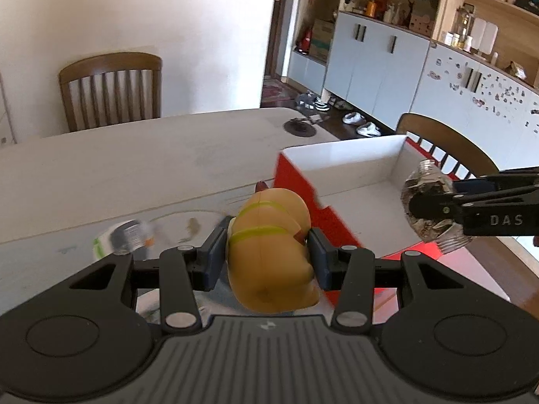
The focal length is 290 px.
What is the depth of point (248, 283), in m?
0.118
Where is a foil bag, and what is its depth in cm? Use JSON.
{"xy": [429, 188], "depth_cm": 18.4}
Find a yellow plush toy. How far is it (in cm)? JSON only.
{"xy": [271, 248], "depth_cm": 12.2}
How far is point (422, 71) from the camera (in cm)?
183.5
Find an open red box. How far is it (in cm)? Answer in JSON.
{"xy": [347, 173], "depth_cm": 49.6}
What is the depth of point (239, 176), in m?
0.523
